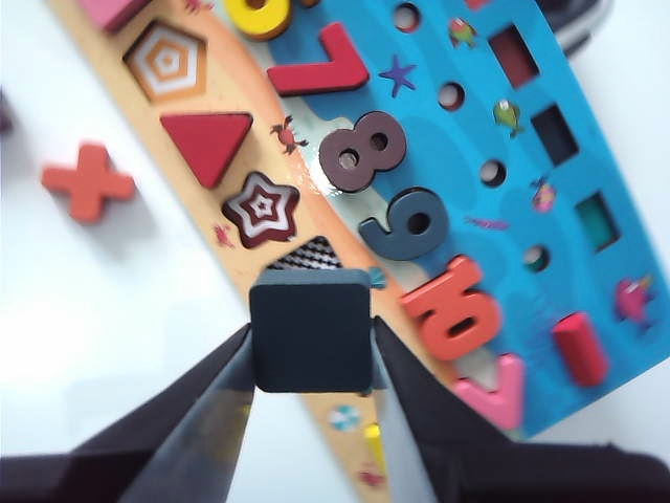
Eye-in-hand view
### How much distance separates the camera from the cube near [311, 315]? Round it. Don't use digits.
eleven centimetres

### How far are the cube near [311, 315] and pixel [201, 230] from each other? Round it. Don't use digits.
thirteen centimetres

### Could you estimate how far pixel [92, 278] is from the camera? Round it. Don't use digits.
twenty-two centimetres

### What is the distance between the camera and pixel [375, 485]? Round it. Don't use digits.
twenty-five centimetres

### Say whether pixel [159, 432] sits closer to the lens than pixel [133, 37] does.
yes

### Okay, pixel [218, 468] versus pixel [372, 442]: which one's closer to the camera?
pixel [218, 468]

### From where this photo was taken, how far away is pixel [201, 230]? Round it. Don't use digits.
twenty-three centimetres

